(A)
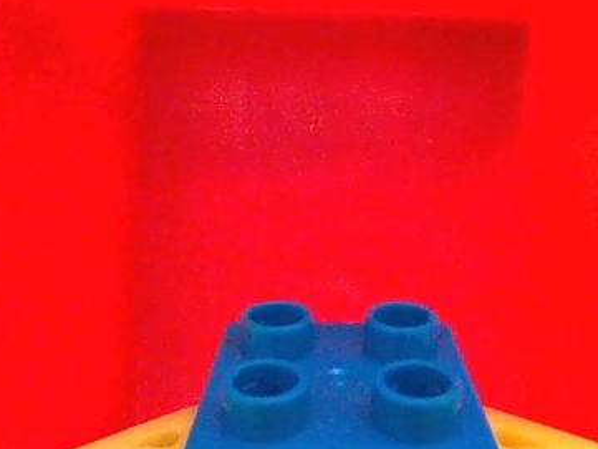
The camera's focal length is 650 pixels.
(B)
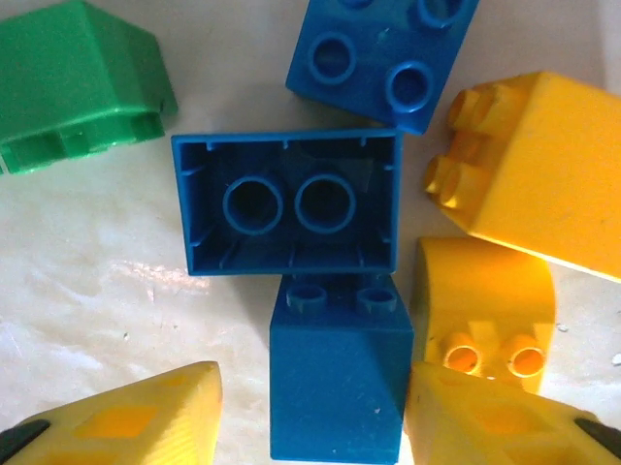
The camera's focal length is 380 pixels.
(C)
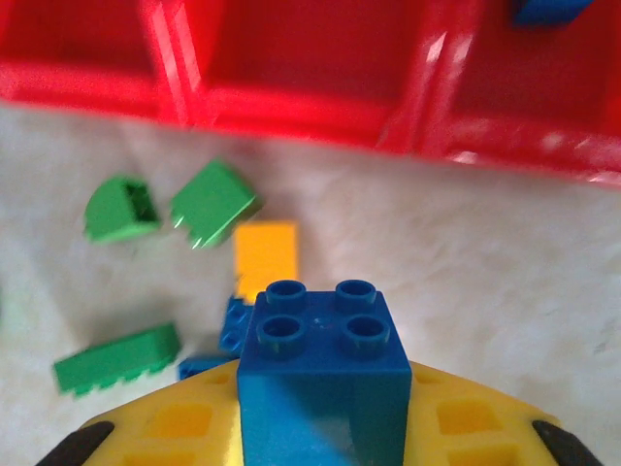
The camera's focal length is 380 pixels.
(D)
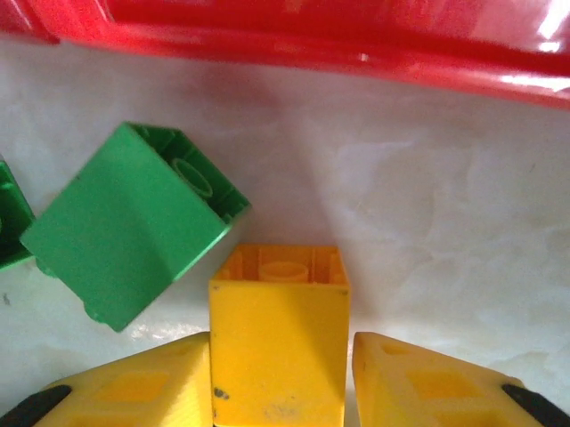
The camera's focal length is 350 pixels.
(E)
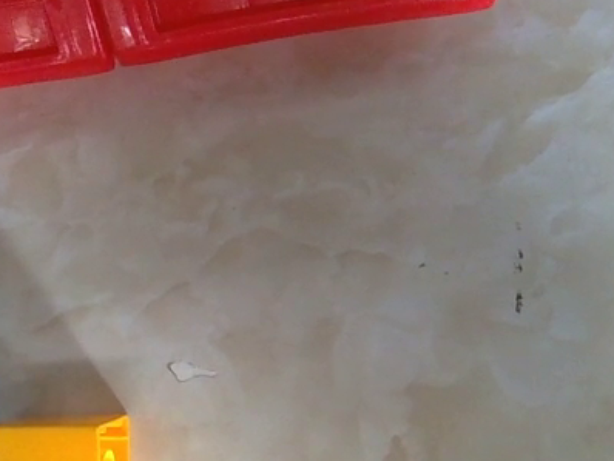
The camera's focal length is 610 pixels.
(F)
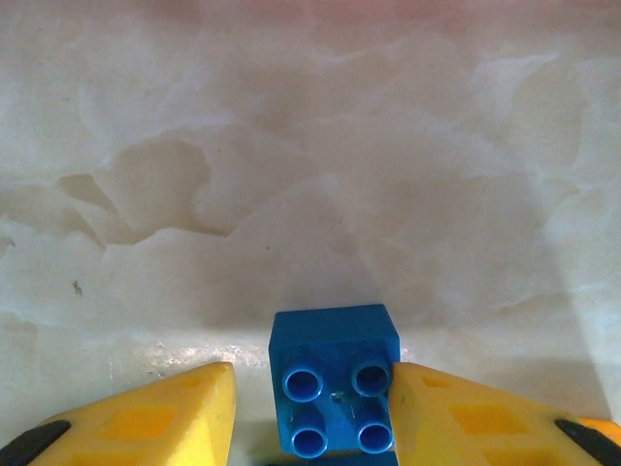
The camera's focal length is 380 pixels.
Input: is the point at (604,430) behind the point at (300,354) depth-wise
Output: Yes.
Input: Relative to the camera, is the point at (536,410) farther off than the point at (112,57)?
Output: No.
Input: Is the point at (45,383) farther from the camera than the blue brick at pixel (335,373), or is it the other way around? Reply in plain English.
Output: The point at (45,383), I'd say.
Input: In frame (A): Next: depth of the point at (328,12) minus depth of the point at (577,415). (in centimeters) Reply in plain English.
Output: That's about 2.5 cm.
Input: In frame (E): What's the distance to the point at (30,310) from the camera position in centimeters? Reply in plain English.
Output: Its depth is about 20.8 cm.
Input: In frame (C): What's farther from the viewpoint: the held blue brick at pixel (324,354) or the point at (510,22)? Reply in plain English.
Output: I'd go with the point at (510,22).
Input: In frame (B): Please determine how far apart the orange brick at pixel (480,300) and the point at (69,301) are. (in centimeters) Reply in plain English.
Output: Around 12.0 cm.
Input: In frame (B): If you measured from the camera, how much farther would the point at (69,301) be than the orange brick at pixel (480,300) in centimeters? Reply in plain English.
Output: The point at (69,301) sits 2.2 cm further back.
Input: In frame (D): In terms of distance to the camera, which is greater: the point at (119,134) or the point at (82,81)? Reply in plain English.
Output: The farther one is the point at (82,81).
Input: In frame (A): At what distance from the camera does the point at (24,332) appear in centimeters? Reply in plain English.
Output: The camera is 10.5 cm from the point at (24,332).
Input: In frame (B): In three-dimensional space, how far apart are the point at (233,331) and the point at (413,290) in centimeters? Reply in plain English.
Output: I get 5.6 cm.
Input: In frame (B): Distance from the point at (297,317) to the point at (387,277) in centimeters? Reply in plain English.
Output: I'd say 3.0 cm.
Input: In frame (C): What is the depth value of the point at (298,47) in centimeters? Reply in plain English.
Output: That's 23.4 cm.
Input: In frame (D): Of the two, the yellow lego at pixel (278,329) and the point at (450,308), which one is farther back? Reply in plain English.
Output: I think the point at (450,308).
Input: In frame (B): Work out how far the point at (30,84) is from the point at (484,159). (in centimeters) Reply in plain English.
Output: 8.7 cm or so.
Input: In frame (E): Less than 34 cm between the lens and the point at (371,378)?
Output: Yes.
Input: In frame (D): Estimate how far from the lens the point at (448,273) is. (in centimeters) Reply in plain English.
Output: The depth is 10.6 cm.
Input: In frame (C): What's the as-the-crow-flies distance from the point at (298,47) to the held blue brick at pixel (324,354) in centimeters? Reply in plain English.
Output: Best guess: 21.5 cm.
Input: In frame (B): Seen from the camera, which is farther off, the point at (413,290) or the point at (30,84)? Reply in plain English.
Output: The point at (413,290) lies farther out.
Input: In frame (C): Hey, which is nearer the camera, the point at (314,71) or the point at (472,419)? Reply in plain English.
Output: Going with the point at (472,419).
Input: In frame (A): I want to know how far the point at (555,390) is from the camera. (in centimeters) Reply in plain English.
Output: It's about 14.6 cm away.
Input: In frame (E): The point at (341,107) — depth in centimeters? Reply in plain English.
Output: That's 22.2 cm.
